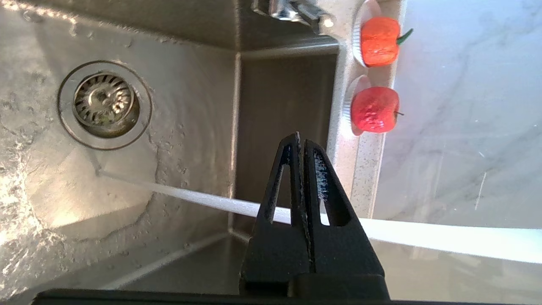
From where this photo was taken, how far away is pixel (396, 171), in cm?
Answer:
51.9 cm
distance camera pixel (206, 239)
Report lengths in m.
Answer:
0.551 m
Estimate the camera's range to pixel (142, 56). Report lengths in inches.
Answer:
16.1 in
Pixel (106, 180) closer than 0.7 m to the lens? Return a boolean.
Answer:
true
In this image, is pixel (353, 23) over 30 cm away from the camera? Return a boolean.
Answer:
true
